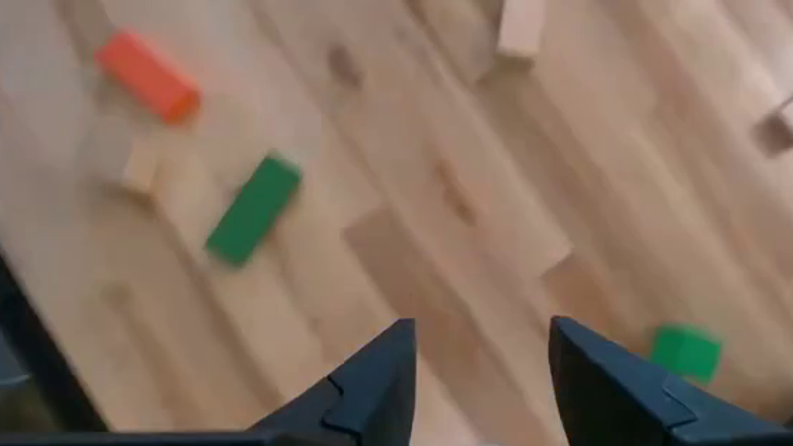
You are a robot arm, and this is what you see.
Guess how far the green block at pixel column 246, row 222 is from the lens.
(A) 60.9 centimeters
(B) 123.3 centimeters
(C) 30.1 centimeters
C
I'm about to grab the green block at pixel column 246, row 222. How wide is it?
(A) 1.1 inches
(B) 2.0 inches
A
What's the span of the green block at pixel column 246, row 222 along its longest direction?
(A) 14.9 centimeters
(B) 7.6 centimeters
B
